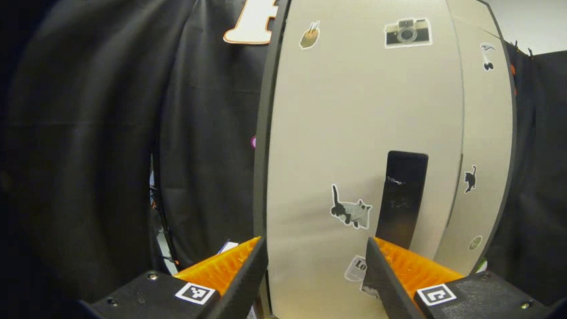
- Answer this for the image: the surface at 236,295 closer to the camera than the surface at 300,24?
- yep
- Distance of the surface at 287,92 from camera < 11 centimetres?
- nope
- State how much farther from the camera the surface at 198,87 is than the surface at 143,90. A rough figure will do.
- approximately 14 centimetres
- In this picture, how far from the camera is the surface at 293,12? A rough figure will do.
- approximately 28 centimetres
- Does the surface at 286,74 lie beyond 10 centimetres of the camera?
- yep
